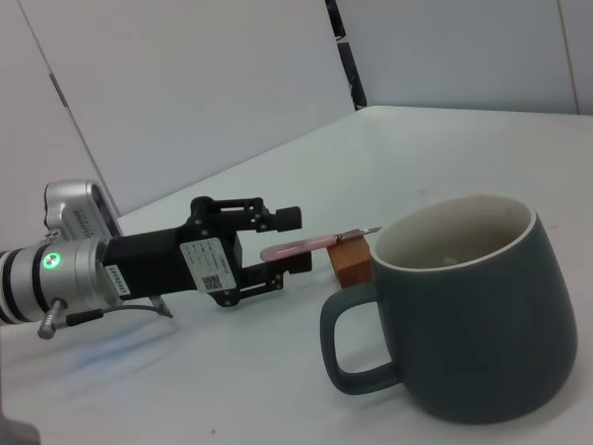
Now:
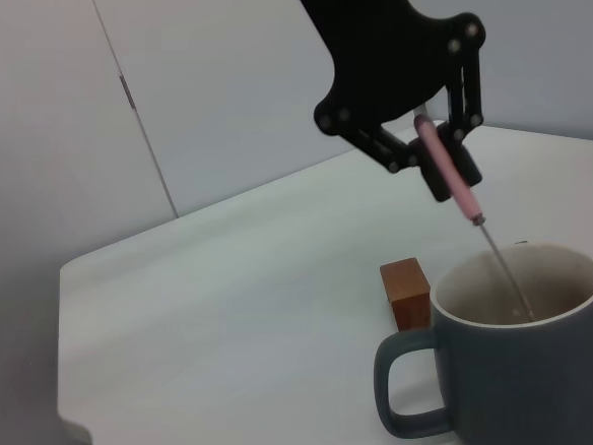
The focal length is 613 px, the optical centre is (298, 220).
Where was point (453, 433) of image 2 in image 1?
[401, 385]
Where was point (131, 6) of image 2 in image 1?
[57, 2]
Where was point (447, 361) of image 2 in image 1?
[390, 311]
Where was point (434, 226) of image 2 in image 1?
[376, 201]
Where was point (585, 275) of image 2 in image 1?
[515, 220]
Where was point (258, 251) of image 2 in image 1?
hidden
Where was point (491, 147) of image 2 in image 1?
[428, 126]
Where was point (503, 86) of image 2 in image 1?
[435, 67]
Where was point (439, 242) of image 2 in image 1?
[381, 215]
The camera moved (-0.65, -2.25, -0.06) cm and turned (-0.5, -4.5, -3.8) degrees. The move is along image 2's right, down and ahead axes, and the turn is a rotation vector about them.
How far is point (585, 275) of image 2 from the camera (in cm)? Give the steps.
Same point in image 1: (515, 220)
Lens distortion: small
Without the rotation = (515, 220) rotated by (0.5, 4.5, 3.8) degrees = (570, 231)
Disparity in y = 231 − 275 = -44 px
Pixels from centre = 231 − 220 = 11 px
Depth = (focal length × move down − pixels from centre × move ahead) / disparity = (613 × (-2.25) − 11 × (-0.06)) / (-44) = (-1379.25 − (-0.66)) / (-44) = -1378.59 / (-44) = 31.3 cm
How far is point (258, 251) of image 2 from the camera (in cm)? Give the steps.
Same point in image 1: hidden, so can't triangulate
Depth ≈ 68.0 cm
